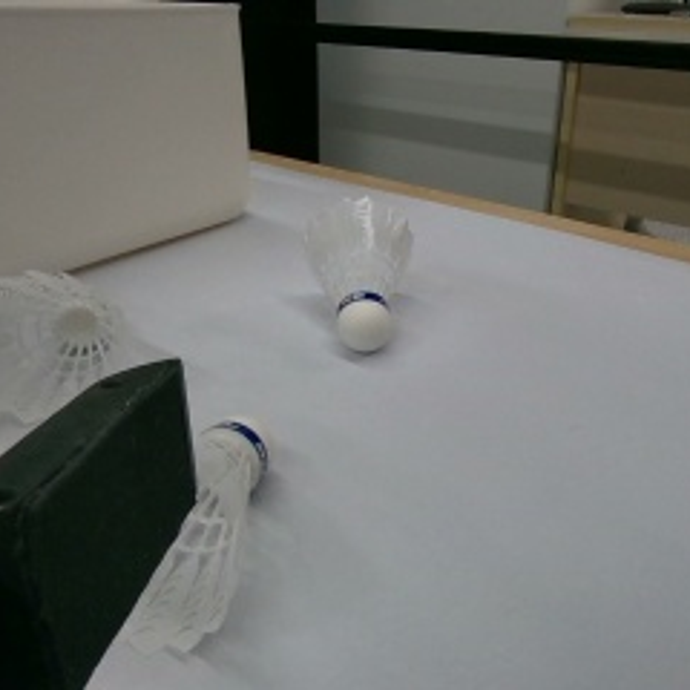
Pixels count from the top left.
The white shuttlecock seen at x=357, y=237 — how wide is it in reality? approx. 2.0 inches
